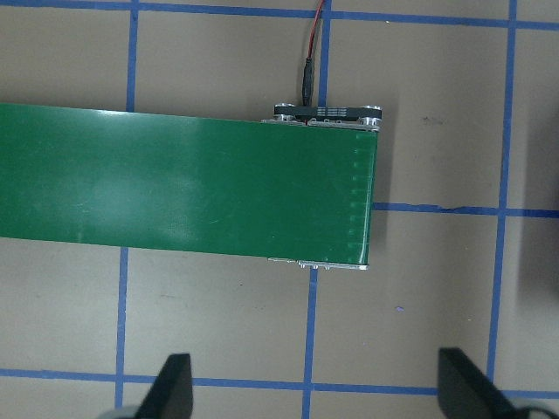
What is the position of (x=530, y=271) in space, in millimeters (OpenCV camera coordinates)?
(322, 81, 524)

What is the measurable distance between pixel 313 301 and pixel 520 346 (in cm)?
28.0

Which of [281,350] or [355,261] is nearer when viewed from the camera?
[355,261]

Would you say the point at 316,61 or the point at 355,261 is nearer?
the point at 355,261

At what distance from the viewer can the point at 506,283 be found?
20.66 inches

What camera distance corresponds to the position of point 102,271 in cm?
51.9

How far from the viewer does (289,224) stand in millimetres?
447

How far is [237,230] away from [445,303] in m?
0.292

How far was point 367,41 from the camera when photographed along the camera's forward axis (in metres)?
0.508

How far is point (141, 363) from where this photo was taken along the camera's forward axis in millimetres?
526

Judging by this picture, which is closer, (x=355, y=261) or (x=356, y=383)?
(x=355, y=261)

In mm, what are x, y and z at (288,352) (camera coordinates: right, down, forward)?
(7, 187, 527)

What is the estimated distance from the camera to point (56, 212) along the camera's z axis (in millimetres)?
443

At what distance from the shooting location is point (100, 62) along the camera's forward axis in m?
0.506

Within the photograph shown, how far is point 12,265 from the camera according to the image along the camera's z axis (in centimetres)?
51.8

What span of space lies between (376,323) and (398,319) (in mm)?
29

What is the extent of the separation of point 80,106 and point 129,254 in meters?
0.197

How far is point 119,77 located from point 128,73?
0.013 metres

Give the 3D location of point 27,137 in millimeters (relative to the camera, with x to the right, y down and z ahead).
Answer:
(-279, -78, 440)

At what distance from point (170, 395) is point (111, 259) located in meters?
0.441

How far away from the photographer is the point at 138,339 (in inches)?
20.63
